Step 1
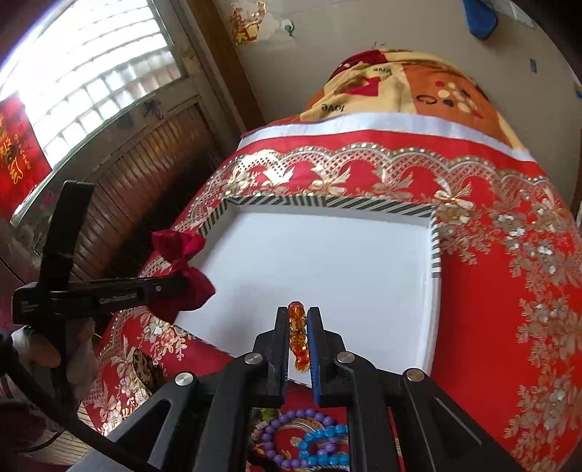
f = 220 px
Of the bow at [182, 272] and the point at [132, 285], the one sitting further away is the bow at [182, 272].
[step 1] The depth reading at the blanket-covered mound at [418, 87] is 365 mm.
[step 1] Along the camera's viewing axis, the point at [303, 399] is 181 mm out.
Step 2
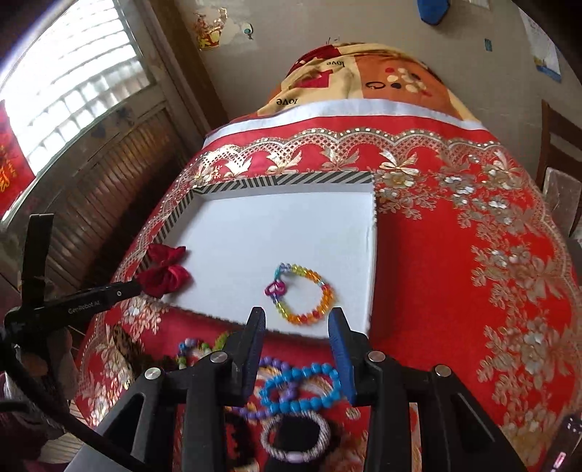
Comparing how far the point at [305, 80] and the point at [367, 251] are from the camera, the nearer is the point at [367, 251].
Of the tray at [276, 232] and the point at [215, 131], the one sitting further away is the point at [215, 131].
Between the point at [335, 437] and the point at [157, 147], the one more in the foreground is the point at [335, 437].
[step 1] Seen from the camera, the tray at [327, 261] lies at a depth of 271 mm.
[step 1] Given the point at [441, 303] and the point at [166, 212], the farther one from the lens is the point at [166, 212].
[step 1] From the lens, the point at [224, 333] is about 247 mm away.
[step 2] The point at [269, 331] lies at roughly 190 mm from the camera.
